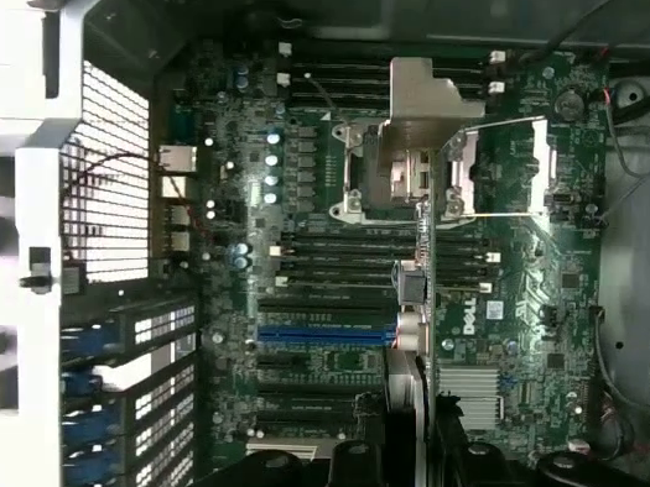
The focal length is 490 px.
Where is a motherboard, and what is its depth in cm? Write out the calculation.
Position in the image: (316, 155)
Opposite edges: (173, 255), (598, 255)
Span in the image = 598 - 173 = 425 px
Physical span ~ 29.8 cm
Distance from the camera = focal length * physical span / span in the image = 490 * 29.8 / 425 = 34.4 cm
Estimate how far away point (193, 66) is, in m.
0.339
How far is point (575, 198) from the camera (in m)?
0.336
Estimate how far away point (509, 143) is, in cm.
34.3
